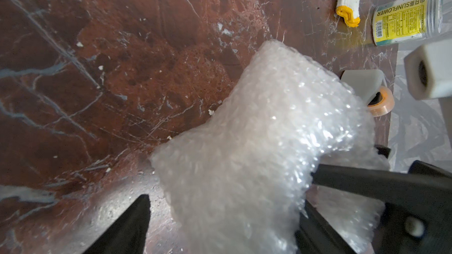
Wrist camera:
**What translation, sideways and vertical only, points the jaws at the bubble wrap @ <286, 86>, in centimeters?**
Right: 4.1 cm and up: 5.6 cm

**How much further along its pointing direction must the tool tip go to reach the level of the bubble wrap @ <286, 86>, in centimeters?**
~2.5 cm

